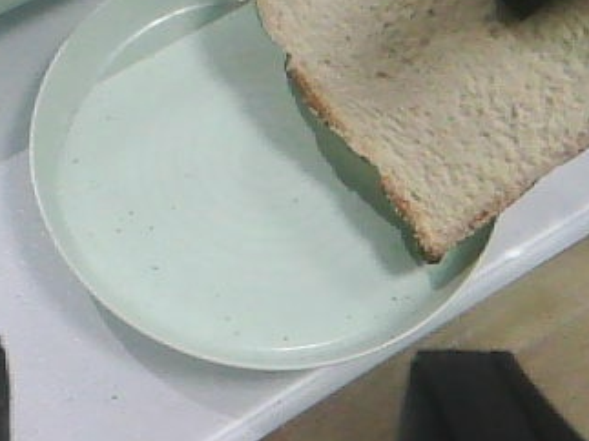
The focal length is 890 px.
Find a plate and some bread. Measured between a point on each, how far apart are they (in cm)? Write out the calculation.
Plate: at (210, 212), depth: about 34.9 cm
Bread: at (462, 97), depth: about 31.9 cm
Difference in the image plane: about 9.9 cm
Depth difference = 34.9 - 31.9 = 3.0 cm
Distance = sqrt(difference in the image plane^2 + depth difference^2) = sqrt(9.9^2 + 3.0^2) = 10.3 cm
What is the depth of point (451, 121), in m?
0.32
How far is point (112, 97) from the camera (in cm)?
36.8
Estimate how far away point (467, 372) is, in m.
0.10
